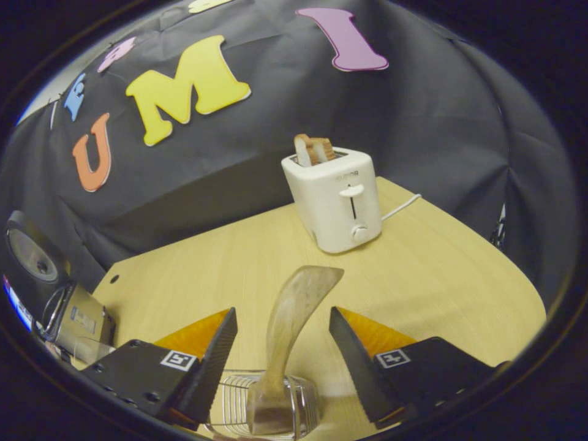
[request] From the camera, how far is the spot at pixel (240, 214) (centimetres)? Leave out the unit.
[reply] 58.2
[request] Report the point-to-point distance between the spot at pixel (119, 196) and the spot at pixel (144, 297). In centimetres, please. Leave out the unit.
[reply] 45.3
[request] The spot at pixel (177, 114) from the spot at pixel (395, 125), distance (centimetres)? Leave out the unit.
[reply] 58.1
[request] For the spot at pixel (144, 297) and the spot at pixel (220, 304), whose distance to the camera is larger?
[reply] spot at pixel (144, 297)
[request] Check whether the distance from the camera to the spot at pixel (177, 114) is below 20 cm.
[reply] Nope
